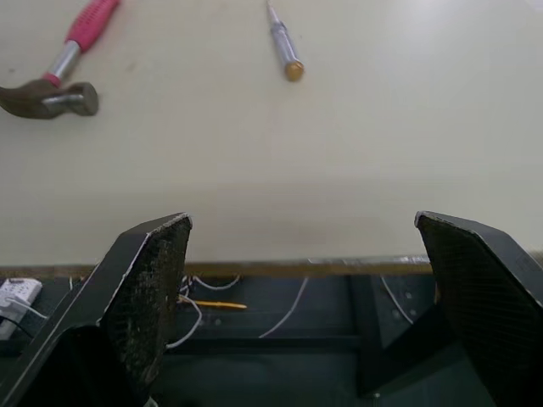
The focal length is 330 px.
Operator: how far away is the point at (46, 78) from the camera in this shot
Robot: ~21.8 cm.
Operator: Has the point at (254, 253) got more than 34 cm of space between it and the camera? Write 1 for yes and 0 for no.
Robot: 0
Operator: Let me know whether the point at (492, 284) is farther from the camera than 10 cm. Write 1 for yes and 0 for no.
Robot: 0
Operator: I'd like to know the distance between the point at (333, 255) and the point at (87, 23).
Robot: ~26.3 cm.
